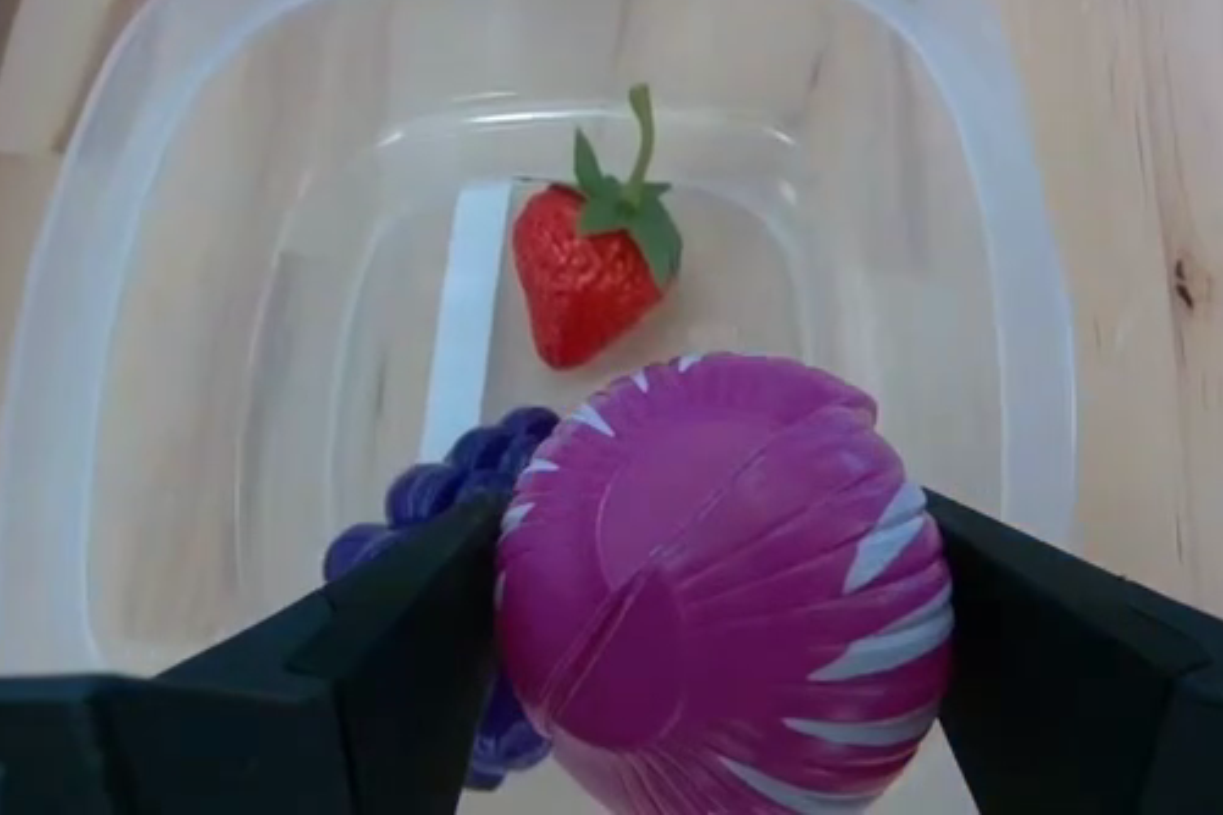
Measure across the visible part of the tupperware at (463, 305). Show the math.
True size ≈ 18.5 cm
Edges: (25, 305), (1067, 305)
Apparent size = 1067 − 25 = 1042 px
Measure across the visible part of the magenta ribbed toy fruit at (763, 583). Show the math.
True size ≈ 4.6 cm
Edges: (499, 583), (948, 583)
Apparent size = 948 − 499 = 449 px
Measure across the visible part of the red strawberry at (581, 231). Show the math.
True size ≈ 2.9 cm
Edges: (514, 246), (667, 213)
Apparent size = √((667 − 514)² + (246 − 213)²) = 157 px
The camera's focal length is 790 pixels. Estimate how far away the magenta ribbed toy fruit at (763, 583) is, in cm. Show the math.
Distance = focal length × true size ÷ apparent size = 790 × 4.6 ÷ 449 = 8.1 cm
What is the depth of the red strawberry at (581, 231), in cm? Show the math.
Distance = focal length × true size ÷ apparent size = 790 × 2.9 ÷ 157 = 14.6 cm
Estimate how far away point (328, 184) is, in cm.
18.8
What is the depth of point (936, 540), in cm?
8.0
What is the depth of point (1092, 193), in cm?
17.4
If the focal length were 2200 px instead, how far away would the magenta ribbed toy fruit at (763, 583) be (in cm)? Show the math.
Distance = focal length × true size ÷ apparent size = 2200 × 4.6 ÷ 449 = 22.5 cm
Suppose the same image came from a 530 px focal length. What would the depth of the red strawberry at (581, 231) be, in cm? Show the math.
Distance = focal length × true size ÷ apparent size = 530 × 2.9 ÷ 157 = 9.8 cm
